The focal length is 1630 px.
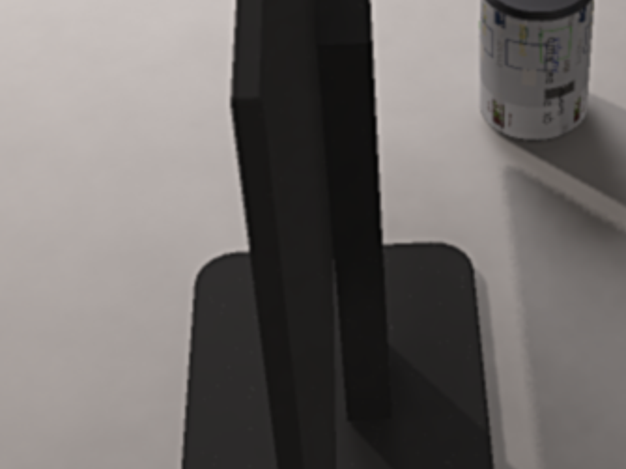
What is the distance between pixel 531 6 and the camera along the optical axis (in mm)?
1012

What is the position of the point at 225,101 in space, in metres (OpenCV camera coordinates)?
(-0.060, -0.091, 1.134)

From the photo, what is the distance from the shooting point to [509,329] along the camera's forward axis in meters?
0.97

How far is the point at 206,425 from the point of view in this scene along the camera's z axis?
927mm

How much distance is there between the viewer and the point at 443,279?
3.251 ft

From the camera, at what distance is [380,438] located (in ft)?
2.99

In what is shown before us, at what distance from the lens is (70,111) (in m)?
1.14

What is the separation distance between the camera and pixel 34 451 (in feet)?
3.07

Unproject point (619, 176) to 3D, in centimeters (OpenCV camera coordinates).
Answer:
(20.0, -3.7, 105.7)

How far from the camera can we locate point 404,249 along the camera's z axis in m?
1.01

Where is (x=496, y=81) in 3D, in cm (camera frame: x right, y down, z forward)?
(11.9, -10.0, 106.0)

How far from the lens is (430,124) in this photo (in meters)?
1.10
